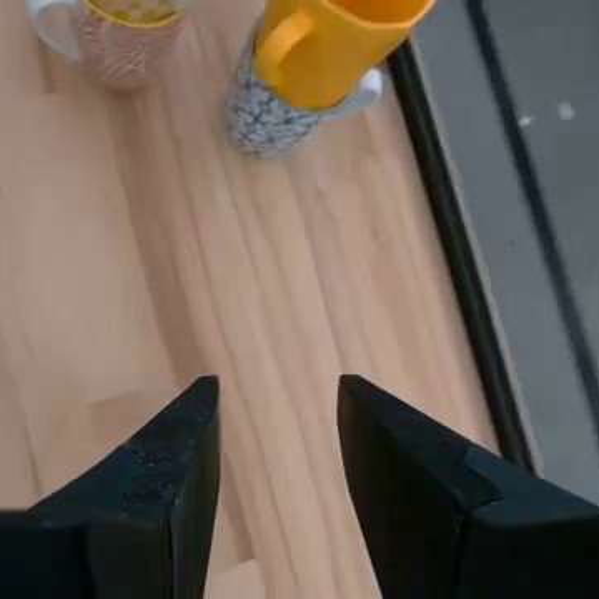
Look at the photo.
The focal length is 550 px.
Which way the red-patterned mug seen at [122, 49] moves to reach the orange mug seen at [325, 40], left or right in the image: right.
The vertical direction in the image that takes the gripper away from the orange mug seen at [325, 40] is down.
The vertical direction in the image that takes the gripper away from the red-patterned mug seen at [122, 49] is down.
